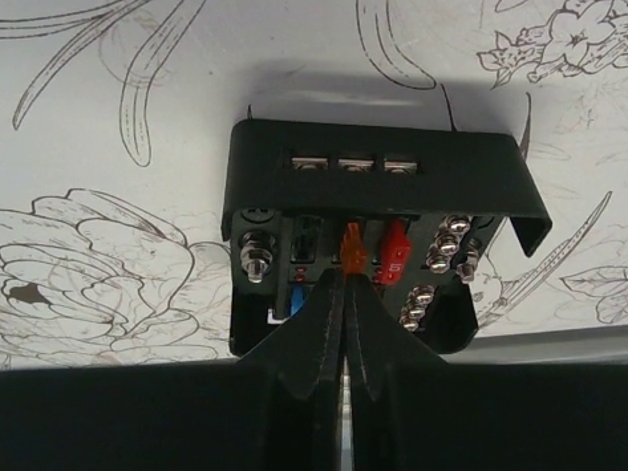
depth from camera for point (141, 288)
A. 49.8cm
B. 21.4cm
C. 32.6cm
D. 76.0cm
B
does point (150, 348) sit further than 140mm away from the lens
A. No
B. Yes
B
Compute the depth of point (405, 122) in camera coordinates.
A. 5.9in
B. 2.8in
A
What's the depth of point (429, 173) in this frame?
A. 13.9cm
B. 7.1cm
A
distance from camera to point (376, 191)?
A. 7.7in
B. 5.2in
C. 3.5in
B
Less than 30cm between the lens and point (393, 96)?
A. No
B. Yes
B
